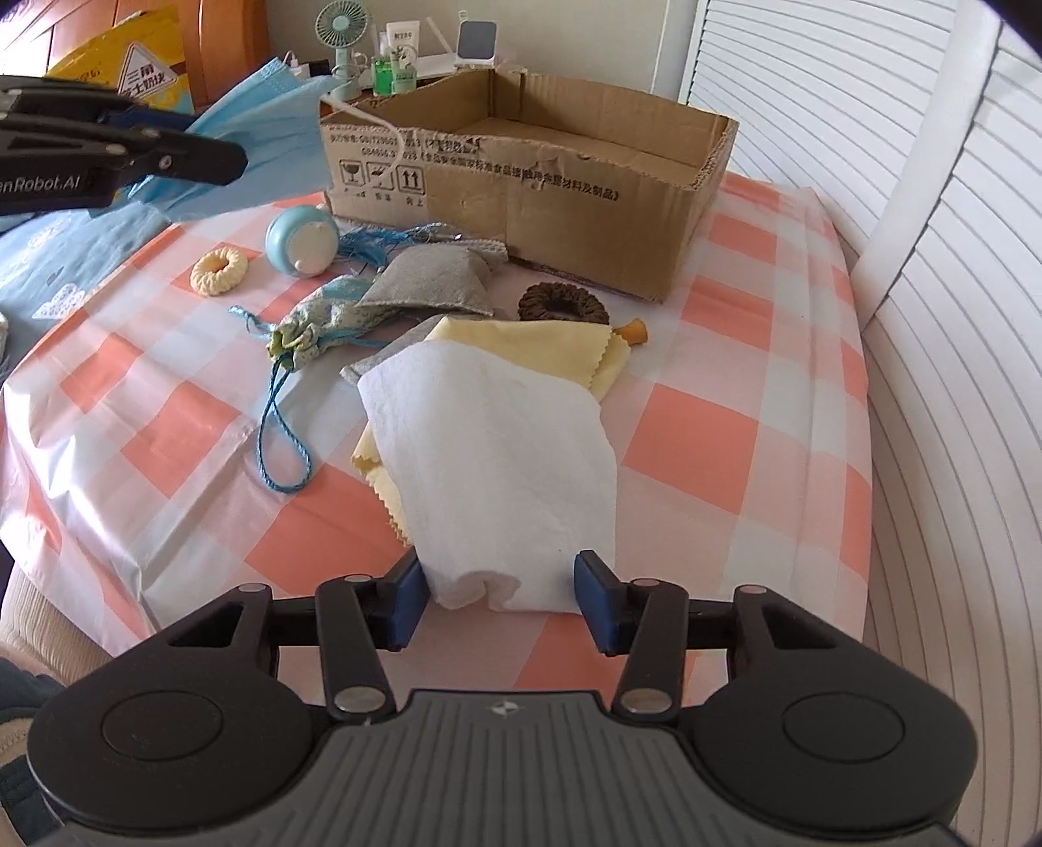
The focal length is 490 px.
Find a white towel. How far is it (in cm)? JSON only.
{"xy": [497, 454], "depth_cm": 15.2}
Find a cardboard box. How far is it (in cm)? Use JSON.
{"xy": [594, 180], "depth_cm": 21.5}
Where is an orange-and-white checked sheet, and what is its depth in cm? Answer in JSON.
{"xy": [736, 421], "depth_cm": 21.6}
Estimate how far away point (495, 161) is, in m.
0.23
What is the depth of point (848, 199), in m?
0.36
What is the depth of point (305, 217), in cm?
24.4
